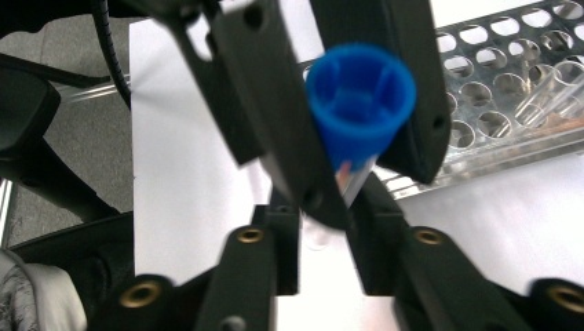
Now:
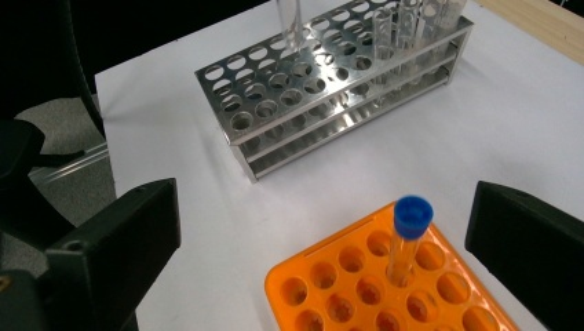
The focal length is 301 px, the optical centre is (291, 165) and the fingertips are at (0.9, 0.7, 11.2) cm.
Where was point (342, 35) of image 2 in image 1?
[473, 70]
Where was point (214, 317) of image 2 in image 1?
out of view
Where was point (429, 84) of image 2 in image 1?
[558, 152]
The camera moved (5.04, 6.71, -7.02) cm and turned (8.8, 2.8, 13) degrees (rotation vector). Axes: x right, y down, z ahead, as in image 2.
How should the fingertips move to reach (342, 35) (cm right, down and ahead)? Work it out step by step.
Same point in image 1: (473, 70)
Lens distortion: small
Without the rotation = (473, 70) rotated by (-8.8, -2.8, -13) degrees = (427, 86)
Parallax in x = 427 - 342 = 85 px
Pixels from centre = 427 - 291 = 136 px
Depth = (focal length * move right - pixels from centre * move ahead) / parallax = (301 * 5.04 - 136 * (-7.02)) / 85 = (1517.04 - (-954.72)) / 85 = 2471.76 / 85 = 29.1 cm
Right of the camera = (x - centre x) * depth / focal length = (342 - 291) * 29.1 / 301 = 4.9 cm
Down from the camera = (y - centre y) * depth / focal length = (35 - 165) * 29.1 / 301 = -12.6 cm
From the fingertips = (right, down, depth) - fingertips = (4.9, -12.6, 29.1) - (0.9, 0.7, 11.2) = (4.0, -13.3, 17.9) cm
If I closed now, would that point be between the fingertips? no
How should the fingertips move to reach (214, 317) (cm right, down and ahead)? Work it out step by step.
Same point in image 1: out of view, so can't triangulate
Depth ≈ 24.5 cm
Right of the camera ≈ -6.4 cm
Down from the camera ≈ 12.5 cm
From the fingertips = (right, down, depth) - fingertips = (-6.4, 12.5, 24.5) - (0.9, 0.7, 11.2) = (-7.3, 11.8, 13.3) cm
If I closed now, would that point be between the fingertips? no
